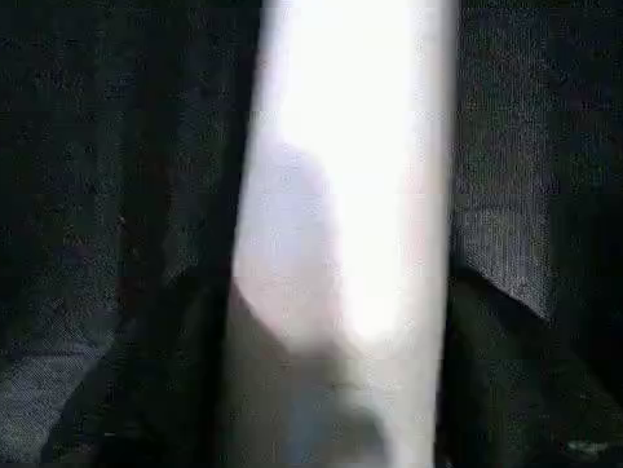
Prompt: Find the depth of the spot at (463, 107). Measure in m. Roughly is fine. Return JSON.
Response: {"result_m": 0.12}

Prompt: how far away is the point at (352, 119) from the camera in this shot
Measure in m. Roughly is fine. Return JSON.
Response: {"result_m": 0.09}

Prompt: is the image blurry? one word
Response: Yes

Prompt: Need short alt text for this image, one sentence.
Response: Blurry close-up of a bright, pale upright object against a dark background.

Prompt: How far from the camera would you say the spot at (372, 349) is, in m? Roughly is fine. Return JSON.
Response: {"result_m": 0.08}

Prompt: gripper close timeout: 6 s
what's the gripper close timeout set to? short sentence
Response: The gripper close timeout is 6 s.

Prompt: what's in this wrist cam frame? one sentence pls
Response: A blurry, overexposed pale vertical object fills the middle of the frame, with dark shapes on both sides and a dark textured background.

